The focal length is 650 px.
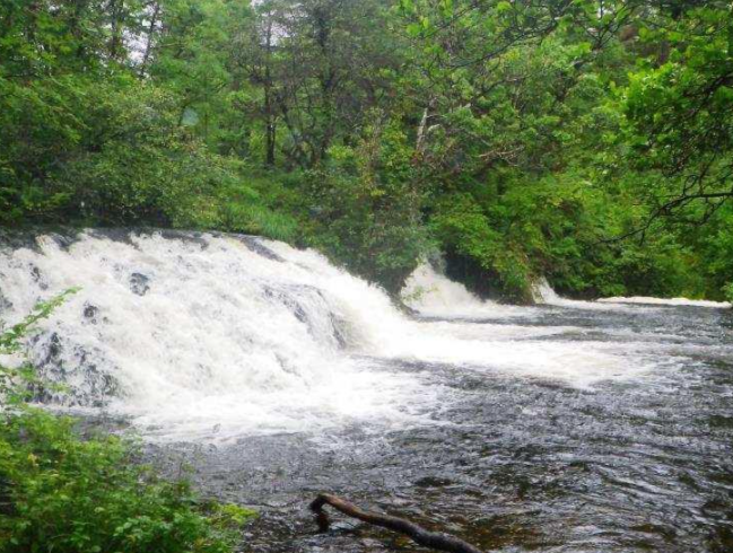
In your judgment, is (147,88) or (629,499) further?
(147,88)

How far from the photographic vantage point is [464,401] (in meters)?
8.35

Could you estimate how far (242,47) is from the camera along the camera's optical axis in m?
19.6

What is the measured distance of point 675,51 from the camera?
16.0 ft

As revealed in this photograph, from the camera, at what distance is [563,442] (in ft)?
21.6

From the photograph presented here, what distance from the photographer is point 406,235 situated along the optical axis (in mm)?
18168

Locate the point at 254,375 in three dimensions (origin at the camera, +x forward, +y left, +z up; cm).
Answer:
(963, 161, -143)

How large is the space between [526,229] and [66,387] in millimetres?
20518

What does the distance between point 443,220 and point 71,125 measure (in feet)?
39.3

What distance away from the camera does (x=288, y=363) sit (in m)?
10.2

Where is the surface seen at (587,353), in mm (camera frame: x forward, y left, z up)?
(11595, -4020, -1405)

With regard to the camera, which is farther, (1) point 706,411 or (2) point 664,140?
(1) point 706,411

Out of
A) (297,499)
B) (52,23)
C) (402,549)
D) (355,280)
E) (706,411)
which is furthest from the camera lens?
(355,280)

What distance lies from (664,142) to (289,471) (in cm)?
424

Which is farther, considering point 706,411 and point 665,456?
point 706,411

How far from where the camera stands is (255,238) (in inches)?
632

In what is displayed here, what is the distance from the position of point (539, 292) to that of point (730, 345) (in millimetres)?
11221

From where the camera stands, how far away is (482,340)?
13638 mm

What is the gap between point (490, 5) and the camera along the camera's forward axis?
4.23m

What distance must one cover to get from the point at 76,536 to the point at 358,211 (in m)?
15.9

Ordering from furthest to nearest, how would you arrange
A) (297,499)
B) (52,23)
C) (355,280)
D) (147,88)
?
1. (355,280)
2. (147,88)
3. (52,23)
4. (297,499)

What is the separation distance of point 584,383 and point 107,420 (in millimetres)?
6251

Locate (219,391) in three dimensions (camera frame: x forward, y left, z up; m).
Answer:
(9.14, 2.00, -1.57)
